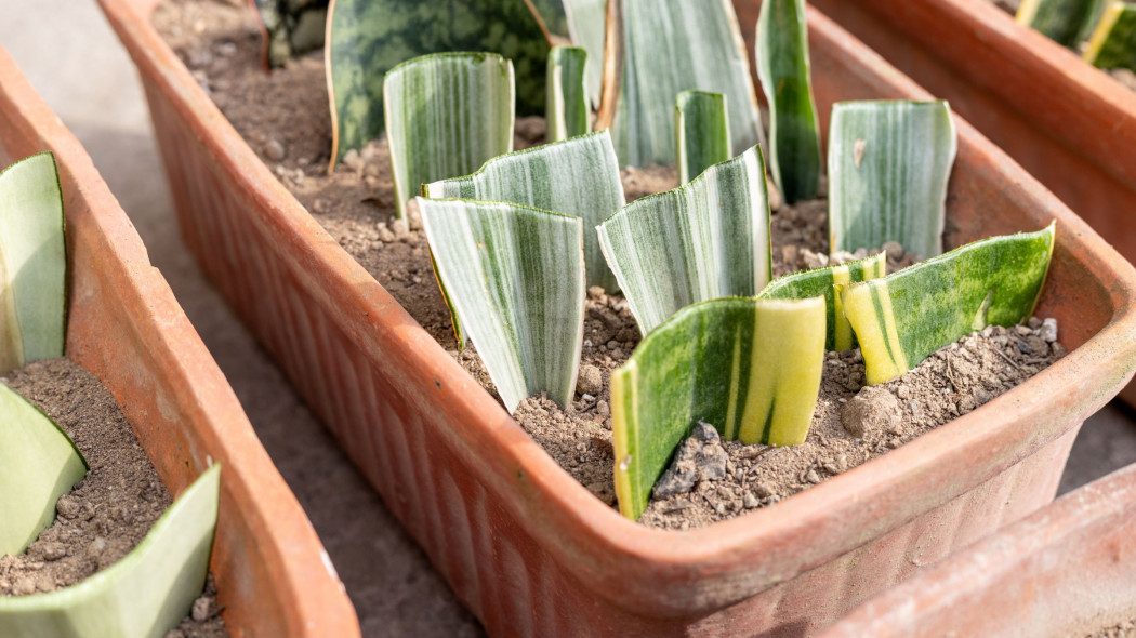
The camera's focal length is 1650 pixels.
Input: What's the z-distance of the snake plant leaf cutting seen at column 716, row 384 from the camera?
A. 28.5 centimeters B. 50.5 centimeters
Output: B
